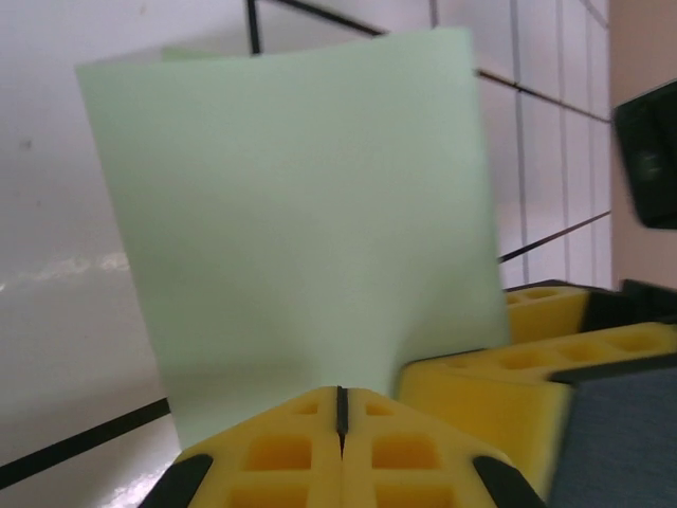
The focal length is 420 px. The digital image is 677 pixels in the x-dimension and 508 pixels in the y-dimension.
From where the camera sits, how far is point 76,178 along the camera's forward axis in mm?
80

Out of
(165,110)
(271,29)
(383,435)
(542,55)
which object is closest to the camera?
(383,435)

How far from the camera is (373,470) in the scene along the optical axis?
0.060 m

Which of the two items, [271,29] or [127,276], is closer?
[127,276]

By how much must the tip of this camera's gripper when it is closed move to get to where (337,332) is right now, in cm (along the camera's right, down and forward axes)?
(-0.1, -1.2, 2.5)

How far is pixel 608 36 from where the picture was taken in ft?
1.505

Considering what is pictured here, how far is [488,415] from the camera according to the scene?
3.48 inches

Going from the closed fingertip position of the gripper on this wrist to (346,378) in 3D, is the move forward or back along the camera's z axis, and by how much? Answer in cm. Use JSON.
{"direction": "forward", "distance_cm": 2.6}

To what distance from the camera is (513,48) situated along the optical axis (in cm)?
24.9

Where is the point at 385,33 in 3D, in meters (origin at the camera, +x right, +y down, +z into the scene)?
(0.018, -0.082, 0.154)

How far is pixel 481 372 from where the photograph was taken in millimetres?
94

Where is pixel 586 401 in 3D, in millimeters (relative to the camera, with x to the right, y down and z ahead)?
(48, 28, 79)

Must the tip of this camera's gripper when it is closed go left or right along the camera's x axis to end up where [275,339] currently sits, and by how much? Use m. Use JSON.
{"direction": "left", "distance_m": 0.018}

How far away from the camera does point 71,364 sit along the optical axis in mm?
80

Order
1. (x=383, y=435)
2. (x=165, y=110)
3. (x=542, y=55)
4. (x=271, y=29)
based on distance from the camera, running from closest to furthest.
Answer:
(x=383, y=435) → (x=165, y=110) → (x=271, y=29) → (x=542, y=55)

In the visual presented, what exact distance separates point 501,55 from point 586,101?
209mm

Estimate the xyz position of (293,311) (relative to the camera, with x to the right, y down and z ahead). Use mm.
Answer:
(-12, 15, 116)

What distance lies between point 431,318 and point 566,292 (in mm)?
50

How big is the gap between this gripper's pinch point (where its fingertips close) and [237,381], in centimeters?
3.1

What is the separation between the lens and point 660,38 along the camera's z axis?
48.6 cm

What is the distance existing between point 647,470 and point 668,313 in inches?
2.46

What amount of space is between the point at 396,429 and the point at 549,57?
1.062ft

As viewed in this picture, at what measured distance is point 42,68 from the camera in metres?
0.076

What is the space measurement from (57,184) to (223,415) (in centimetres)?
6.5

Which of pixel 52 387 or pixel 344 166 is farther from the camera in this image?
pixel 344 166

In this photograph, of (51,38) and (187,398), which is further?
(187,398)

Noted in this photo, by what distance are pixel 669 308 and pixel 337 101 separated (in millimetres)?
115
